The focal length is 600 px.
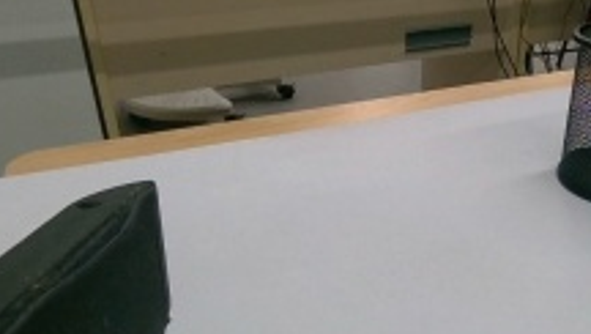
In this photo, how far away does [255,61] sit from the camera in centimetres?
155.2

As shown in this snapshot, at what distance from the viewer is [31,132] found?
56.45 inches

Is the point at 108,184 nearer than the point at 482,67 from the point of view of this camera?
Yes

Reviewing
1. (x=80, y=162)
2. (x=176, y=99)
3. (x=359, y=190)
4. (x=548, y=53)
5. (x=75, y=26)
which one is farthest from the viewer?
(x=176, y=99)

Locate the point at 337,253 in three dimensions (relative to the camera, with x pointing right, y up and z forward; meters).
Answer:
(0.024, -0.048, 0.328)

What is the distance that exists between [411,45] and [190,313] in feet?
4.793

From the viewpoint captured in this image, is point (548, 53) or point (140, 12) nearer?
point (140, 12)

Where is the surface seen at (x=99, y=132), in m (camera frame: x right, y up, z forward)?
(-0.453, 0.081, 1.478)

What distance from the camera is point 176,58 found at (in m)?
1.496

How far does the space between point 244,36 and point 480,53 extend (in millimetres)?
756

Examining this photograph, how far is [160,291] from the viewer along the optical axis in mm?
92

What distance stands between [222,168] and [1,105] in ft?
3.697

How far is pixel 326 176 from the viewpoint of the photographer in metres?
0.413

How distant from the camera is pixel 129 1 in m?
1.406

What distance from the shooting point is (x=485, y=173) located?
0.399 meters

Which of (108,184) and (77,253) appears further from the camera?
(108,184)

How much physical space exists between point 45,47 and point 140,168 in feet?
3.438

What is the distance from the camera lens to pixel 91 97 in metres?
1.440

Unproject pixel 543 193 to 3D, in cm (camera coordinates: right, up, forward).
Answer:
(16.2, -1.7, 37.0)

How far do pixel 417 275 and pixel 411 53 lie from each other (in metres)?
1.423

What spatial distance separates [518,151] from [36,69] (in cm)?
121.0

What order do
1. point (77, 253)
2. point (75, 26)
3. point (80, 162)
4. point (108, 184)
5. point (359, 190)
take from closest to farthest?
point (77, 253), point (359, 190), point (108, 184), point (80, 162), point (75, 26)

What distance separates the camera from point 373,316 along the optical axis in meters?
0.279
